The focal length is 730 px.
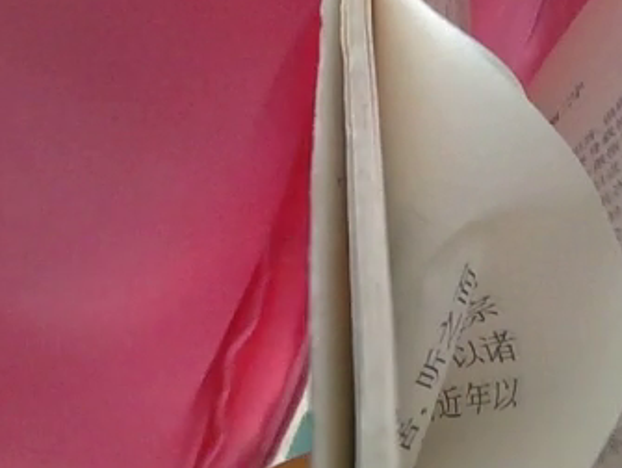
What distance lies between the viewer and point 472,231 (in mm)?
83

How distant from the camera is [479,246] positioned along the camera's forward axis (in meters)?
0.084

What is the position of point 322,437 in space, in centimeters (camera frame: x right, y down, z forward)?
(0.1, 1.8, 6.3)

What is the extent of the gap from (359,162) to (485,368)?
3.4 cm

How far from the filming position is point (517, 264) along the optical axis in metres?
0.086

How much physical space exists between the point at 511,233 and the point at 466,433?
0.087 ft

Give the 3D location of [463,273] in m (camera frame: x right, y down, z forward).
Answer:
(0.018, 0.005, 0.084)

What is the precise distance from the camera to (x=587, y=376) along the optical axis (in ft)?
0.293

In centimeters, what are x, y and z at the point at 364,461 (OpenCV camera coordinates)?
(0.5, 1.9, 6.1)

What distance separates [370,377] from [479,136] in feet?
0.109

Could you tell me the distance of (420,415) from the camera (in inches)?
3.20

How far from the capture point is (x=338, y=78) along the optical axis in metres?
0.080

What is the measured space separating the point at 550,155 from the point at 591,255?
1.4cm

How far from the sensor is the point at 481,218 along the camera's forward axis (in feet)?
0.274

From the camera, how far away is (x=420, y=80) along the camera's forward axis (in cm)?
8.2

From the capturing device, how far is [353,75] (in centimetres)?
7.7
